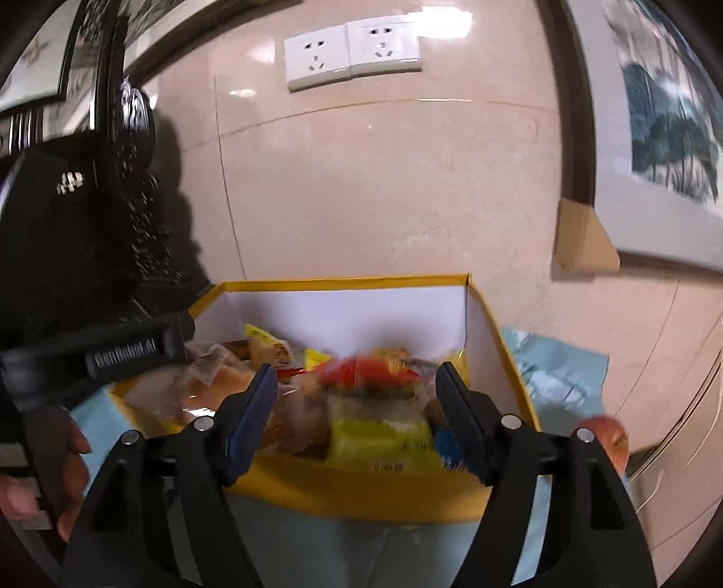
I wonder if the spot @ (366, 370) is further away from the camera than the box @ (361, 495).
yes
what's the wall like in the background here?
it's covered in shiny beige tiles with thin lines between them.
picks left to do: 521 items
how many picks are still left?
521 items
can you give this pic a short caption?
gripper reaching toward a box of packaged snacks
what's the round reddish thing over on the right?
looks like an apple
